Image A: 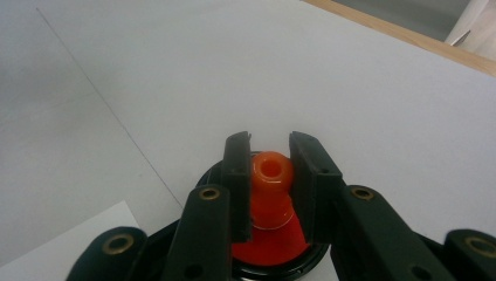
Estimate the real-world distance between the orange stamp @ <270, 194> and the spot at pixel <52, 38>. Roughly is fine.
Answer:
Around 279 millimetres.
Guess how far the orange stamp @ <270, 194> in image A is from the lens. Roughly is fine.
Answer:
It's roughly 90 millimetres from the lens.
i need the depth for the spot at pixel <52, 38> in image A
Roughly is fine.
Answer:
Approximately 246 millimetres.
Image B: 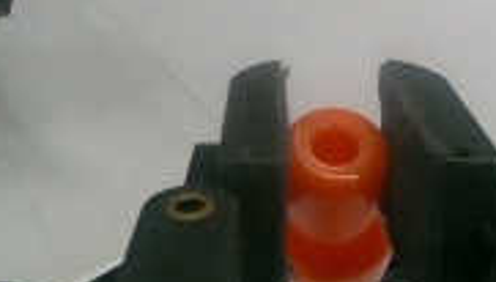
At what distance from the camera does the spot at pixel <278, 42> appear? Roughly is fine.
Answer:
343 millimetres from the camera.
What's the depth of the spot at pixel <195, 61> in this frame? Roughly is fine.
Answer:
Roughly 341 millimetres from the viewpoint.
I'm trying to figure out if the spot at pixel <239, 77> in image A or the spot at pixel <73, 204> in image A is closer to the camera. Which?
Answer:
It looks like the spot at pixel <73, 204> in image A is nearer.
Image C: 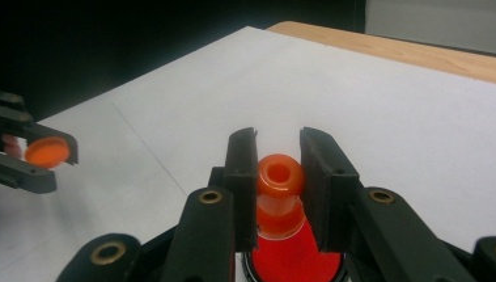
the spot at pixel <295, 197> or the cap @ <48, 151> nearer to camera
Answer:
The spot at pixel <295, 197>, it seems.
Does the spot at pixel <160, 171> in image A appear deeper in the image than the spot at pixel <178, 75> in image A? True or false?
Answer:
false
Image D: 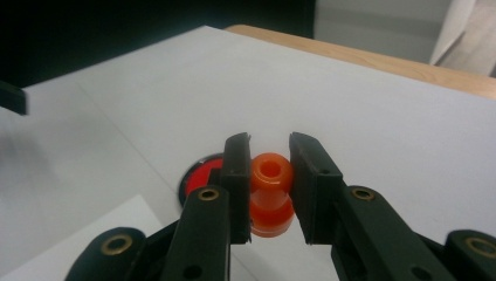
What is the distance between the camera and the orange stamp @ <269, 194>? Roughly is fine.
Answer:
Approximately 88 millimetres.
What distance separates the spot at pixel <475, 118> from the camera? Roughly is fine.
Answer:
About 246 millimetres.
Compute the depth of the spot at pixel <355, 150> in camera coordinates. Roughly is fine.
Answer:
Close to 229 millimetres.
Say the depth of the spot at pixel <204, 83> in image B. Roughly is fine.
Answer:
Close to 323 millimetres.
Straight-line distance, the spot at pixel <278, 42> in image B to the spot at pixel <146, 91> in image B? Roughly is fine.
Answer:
80 millimetres or so.
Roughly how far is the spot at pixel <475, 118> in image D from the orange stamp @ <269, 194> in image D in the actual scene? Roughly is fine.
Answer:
About 269 millimetres.
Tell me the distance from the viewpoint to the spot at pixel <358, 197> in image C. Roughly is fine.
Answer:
Somewhere near 72 millimetres.
